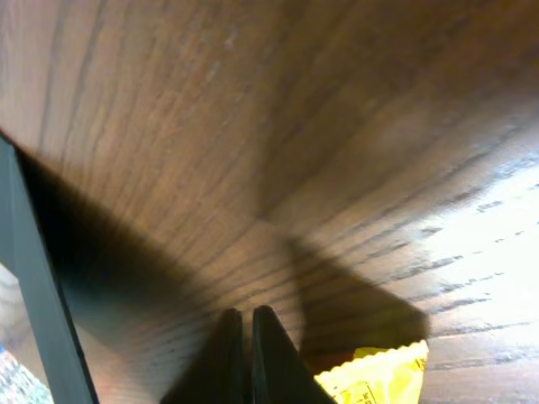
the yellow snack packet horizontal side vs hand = Right.
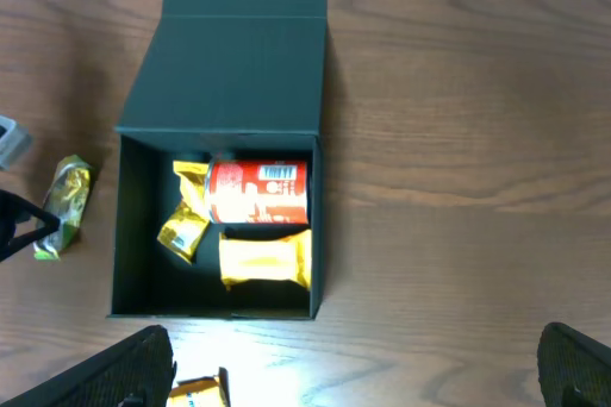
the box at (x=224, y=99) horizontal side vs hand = Left.
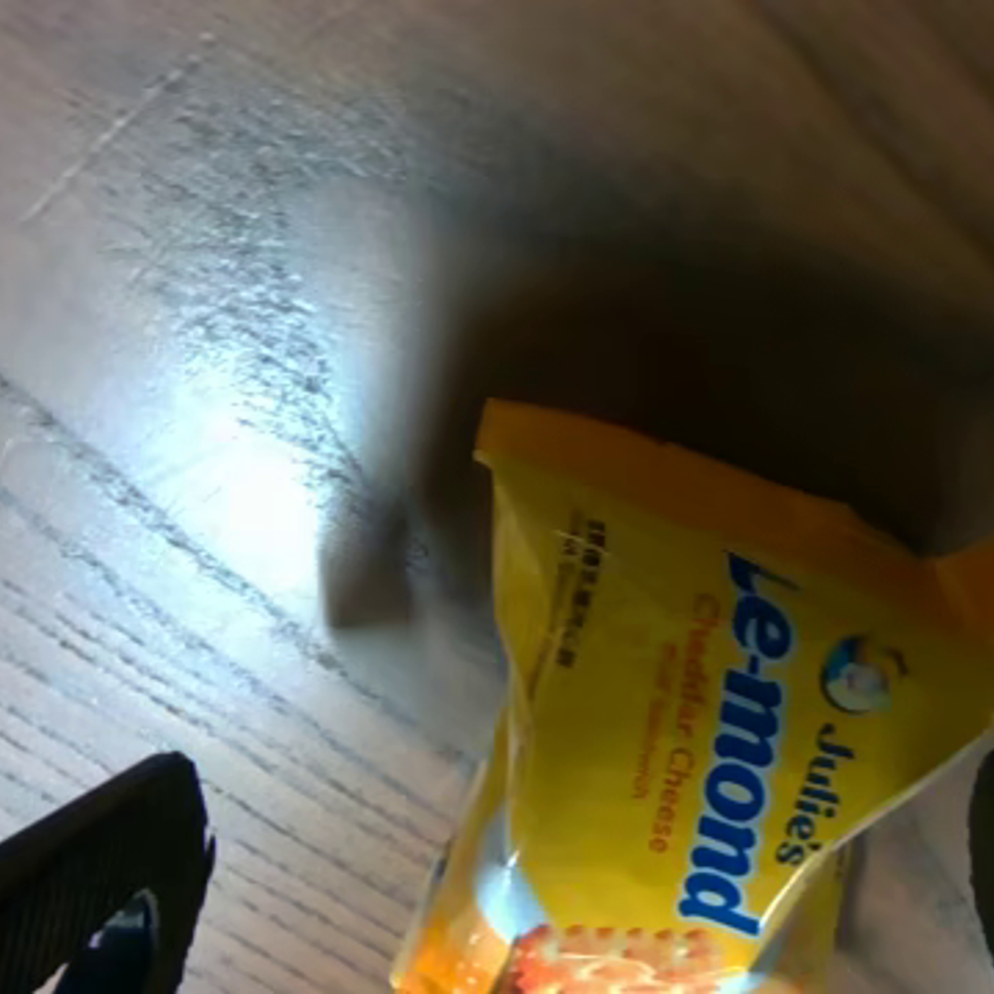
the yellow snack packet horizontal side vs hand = Right.
